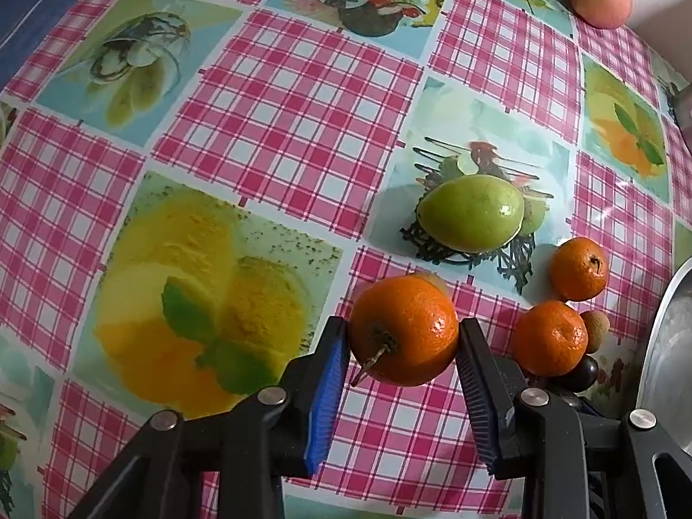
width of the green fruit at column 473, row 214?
around 38 millimeters
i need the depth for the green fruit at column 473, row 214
around 168 millimeters
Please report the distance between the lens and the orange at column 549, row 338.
around 164 millimeters
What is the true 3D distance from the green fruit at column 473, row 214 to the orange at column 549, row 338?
around 72 millimeters
